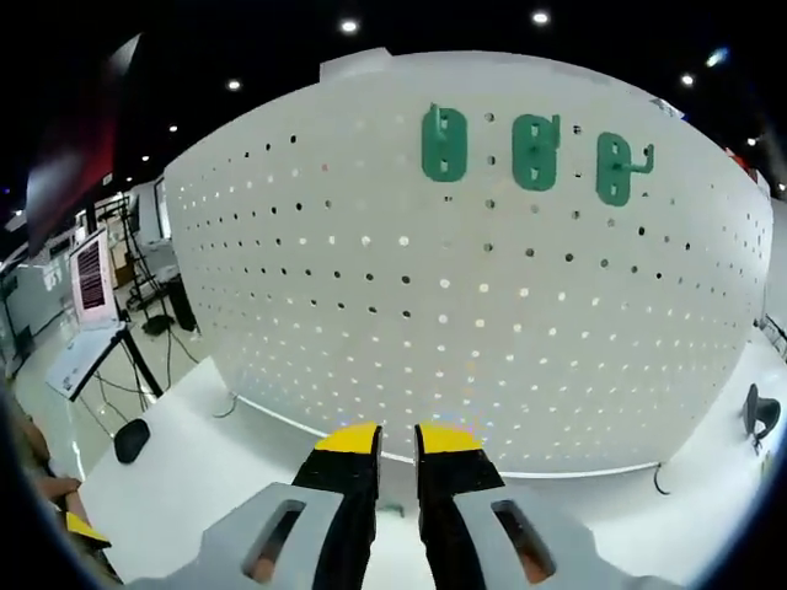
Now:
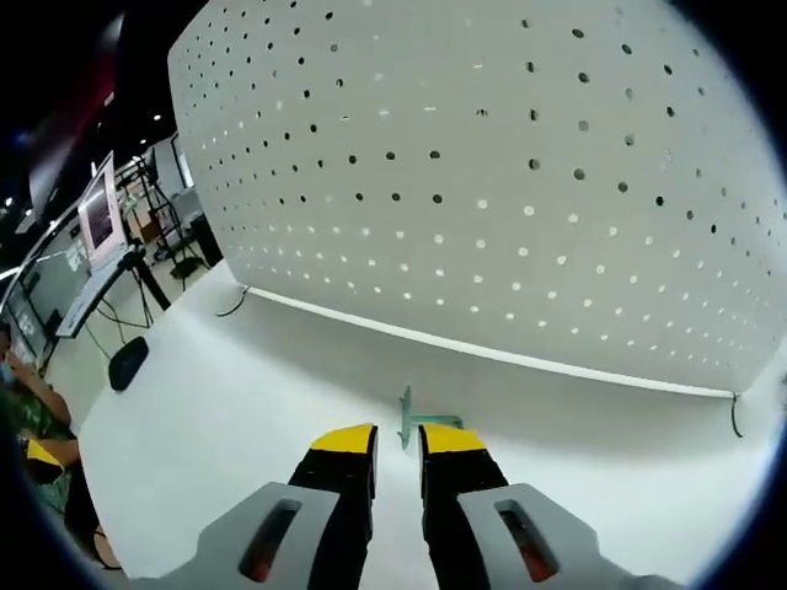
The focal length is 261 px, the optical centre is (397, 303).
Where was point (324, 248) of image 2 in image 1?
[304, 395]
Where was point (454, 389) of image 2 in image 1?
[397, 488]
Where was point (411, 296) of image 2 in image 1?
hidden
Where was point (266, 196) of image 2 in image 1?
[259, 351]
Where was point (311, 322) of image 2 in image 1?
[294, 435]
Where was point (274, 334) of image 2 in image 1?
[266, 442]
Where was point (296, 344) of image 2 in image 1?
[284, 452]
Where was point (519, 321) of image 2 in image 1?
hidden
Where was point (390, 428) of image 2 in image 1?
hidden
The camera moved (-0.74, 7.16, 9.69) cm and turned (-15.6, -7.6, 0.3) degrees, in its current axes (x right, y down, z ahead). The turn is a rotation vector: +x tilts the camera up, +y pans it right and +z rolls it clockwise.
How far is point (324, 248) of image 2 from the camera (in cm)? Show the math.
In image 1: (304, 395)
Lens distortion: too large to triangulate
Estimated depth ≈ 20.3 cm
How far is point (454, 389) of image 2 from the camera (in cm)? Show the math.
In image 1: (397, 488)
Lens distortion: too large to triangulate
Estimated depth ≈ 18.6 cm
